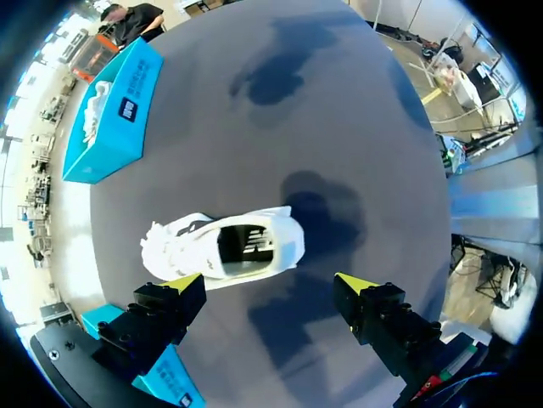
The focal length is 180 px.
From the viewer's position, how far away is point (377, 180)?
251mm

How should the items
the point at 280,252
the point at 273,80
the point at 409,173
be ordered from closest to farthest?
1. the point at 280,252
2. the point at 409,173
3. the point at 273,80

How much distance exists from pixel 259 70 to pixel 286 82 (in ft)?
0.23

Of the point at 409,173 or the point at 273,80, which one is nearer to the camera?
the point at 409,173

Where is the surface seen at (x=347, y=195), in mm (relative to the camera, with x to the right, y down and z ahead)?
(120, -19, 259)

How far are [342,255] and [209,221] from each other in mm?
216

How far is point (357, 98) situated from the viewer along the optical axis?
259mm

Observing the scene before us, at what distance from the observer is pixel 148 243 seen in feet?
0.83

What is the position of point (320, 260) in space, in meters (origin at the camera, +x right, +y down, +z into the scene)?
(0.078, 0.081, 0.263)

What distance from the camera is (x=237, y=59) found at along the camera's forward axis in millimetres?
303

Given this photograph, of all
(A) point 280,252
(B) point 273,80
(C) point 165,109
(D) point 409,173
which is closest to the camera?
(A) point 280,252

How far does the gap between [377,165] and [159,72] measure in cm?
62.2

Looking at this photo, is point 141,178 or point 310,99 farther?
point 141,178

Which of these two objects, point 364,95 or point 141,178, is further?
point 141,178

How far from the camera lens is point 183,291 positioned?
72 millimetres

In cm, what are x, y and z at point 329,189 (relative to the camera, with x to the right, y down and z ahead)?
(9.2, -2.8, 26.4)

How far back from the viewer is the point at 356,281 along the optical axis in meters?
0.09

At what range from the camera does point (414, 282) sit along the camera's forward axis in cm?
22.9

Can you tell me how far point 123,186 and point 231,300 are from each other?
37.8 centimetres

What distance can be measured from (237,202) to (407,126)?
13.83 inches

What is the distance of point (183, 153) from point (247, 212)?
0.18m

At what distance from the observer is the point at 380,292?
0.07 metres

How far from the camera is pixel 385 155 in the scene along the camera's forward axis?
24.9 centimetres
